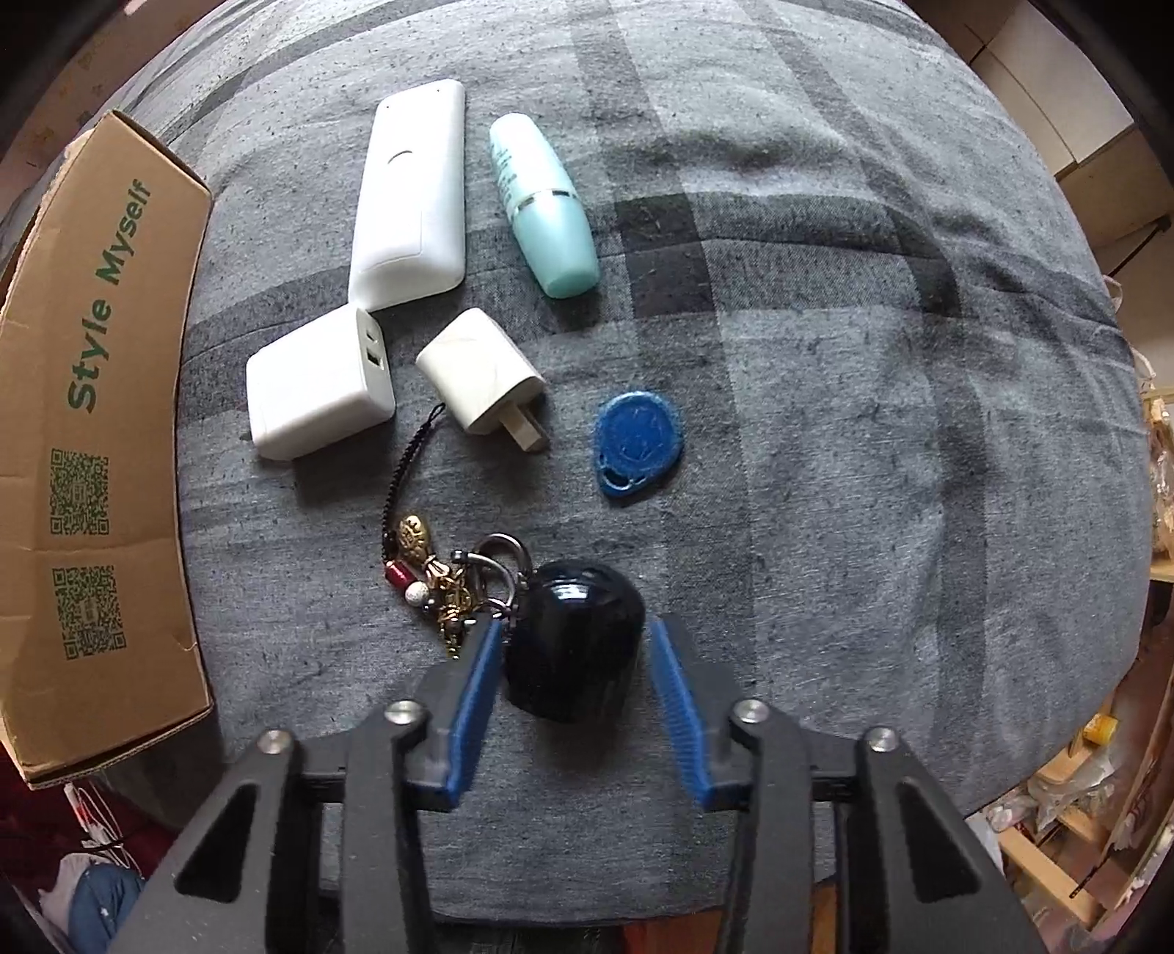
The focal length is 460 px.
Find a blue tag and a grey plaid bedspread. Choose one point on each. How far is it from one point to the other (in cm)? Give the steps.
Blue tag: at (636, 444), depth ≈ 13.4 cm
Grey plaid bedspread: at (843, 330), depth ≈ 12.9 cm
Offset across the image ≈ 8.6 cm
Depth offset = 13.4 − 12.9 = 0.5 cm
Total distance = √(offset across the image² + depth offset²) = √(8.6² + 0.5²) = 8.6 cm
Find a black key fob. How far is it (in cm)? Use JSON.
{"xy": [577, 646], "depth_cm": 11.5}
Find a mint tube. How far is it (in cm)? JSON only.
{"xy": [543, 205], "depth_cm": 12.3}
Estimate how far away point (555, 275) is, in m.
0.129
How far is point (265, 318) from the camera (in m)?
0.145
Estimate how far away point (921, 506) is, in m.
0.128
